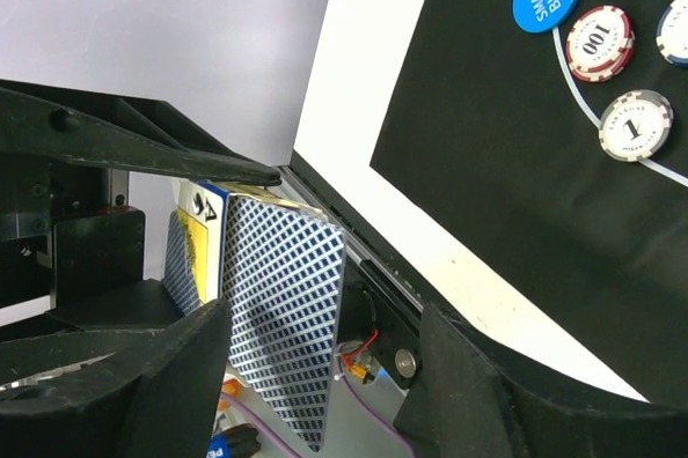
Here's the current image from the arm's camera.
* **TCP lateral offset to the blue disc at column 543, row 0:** 0.154 m right
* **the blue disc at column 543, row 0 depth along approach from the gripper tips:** 0.268 m
